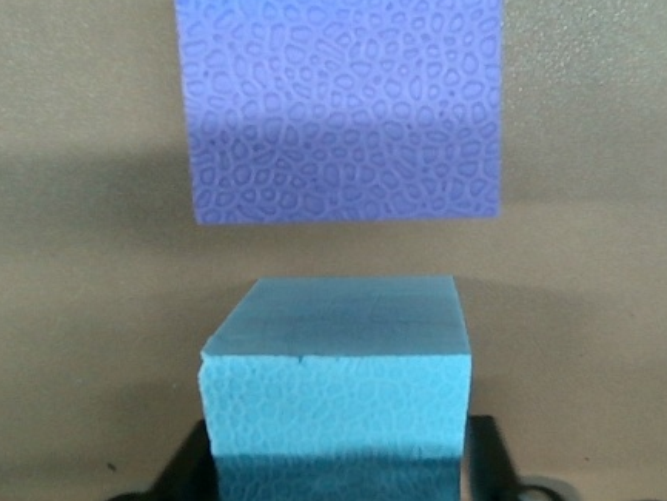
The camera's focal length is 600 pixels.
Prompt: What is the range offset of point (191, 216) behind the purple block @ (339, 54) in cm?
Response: Approximately 7.4 cm

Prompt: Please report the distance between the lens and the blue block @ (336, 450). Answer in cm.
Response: Approximately 12.9 cm

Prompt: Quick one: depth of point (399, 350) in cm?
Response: Approximately 12.4 cm

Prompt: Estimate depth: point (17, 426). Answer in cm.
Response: Approximately 19.8 cm

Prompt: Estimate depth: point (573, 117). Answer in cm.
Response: Approximately 15.7 cm

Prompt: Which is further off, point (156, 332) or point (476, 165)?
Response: Point (156, 332)

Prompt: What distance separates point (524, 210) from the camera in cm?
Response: Approximately 16.4 cm

